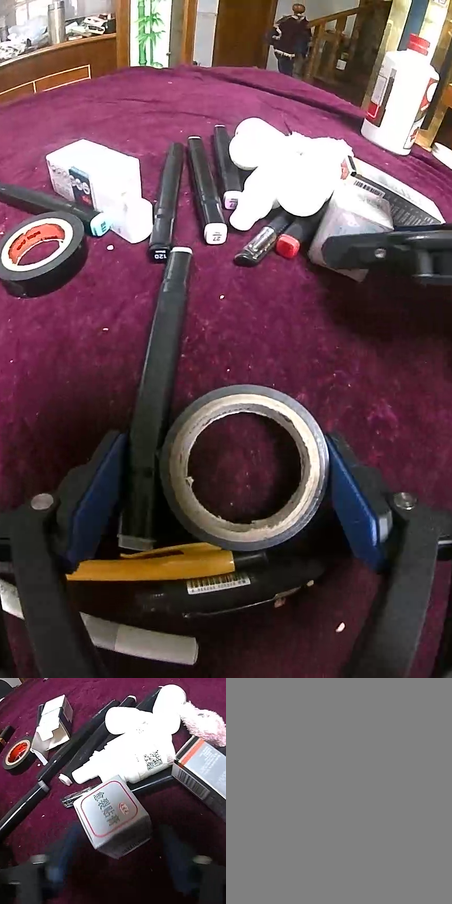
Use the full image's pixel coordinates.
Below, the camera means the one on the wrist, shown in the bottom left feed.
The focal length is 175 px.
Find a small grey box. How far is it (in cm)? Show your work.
Pixel: (111, 811)
Edge pixels: (86, 835), (140, 802)
Span in the image = √((140 − 86)² + (835 − 802)²) = 63 px
Physical span ≈ 3.5 cm
Distance from the camera = focal length × physical span ÷ span in the image = 175 × 3.5 ÷ 63 = 9.7 cm
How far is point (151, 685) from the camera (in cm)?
25.3
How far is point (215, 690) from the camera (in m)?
0.21
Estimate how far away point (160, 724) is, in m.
0.15
